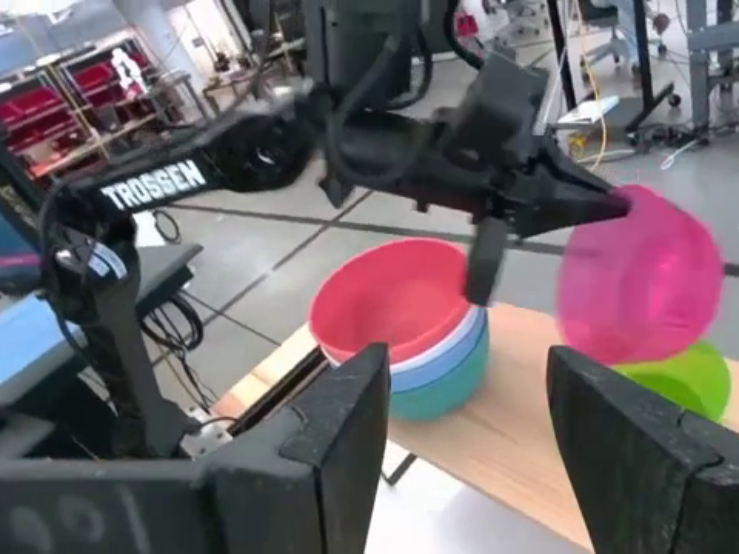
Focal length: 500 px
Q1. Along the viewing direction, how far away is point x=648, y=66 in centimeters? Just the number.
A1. 311.4

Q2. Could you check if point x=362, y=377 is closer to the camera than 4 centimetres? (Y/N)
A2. N

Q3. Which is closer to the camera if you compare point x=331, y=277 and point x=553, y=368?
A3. point x=553, y=368

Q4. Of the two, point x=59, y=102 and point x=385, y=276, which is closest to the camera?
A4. point x=385, y=276

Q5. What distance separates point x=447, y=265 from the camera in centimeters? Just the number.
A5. 47.8

